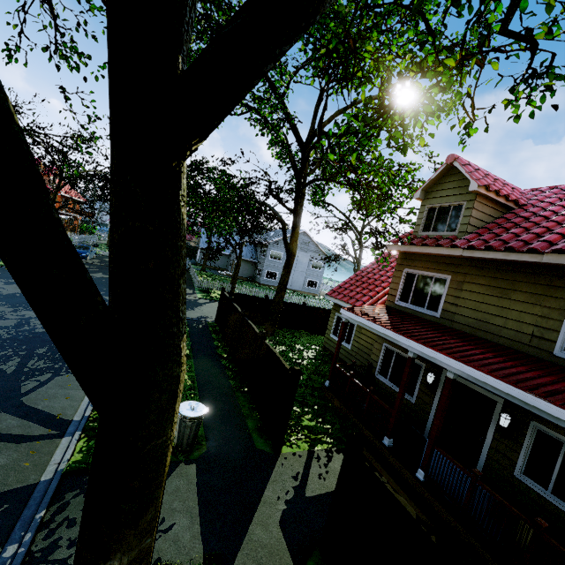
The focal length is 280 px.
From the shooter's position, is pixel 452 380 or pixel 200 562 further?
pixel 452 380

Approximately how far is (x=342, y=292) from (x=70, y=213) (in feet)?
178

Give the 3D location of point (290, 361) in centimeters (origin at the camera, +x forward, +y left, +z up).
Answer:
(1373, -36, -384)

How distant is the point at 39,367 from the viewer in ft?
28.6

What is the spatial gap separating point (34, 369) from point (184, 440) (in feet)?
18.9

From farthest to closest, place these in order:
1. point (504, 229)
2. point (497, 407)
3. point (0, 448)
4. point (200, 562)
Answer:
1. point (504, 229)
2. point (497, 407)
3. point (0, 448)
4. point (200, 562)

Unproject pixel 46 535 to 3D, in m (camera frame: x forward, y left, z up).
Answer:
(4.38, 3.66, -3.92)

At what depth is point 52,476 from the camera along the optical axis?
17.6ft

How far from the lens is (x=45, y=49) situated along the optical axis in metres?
8.73

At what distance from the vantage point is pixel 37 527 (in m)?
4.44

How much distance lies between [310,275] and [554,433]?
38401mm

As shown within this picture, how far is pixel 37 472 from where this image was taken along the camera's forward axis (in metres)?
5.38

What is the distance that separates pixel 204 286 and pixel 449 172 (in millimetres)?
24189

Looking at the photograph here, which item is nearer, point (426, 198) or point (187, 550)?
point (187, 550)

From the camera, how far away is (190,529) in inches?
192

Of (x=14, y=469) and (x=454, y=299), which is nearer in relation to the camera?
(x=14, y=469)

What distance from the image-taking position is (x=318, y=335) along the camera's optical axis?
20.5m

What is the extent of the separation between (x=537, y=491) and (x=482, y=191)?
7.79 meters

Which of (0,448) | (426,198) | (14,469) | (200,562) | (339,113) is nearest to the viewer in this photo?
(200,562)

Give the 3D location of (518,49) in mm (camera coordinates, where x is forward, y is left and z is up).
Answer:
(3818, -3192, 3144)

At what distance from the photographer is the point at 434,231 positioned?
10008mm

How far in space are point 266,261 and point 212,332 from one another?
26147 mm

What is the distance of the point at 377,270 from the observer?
15828mm
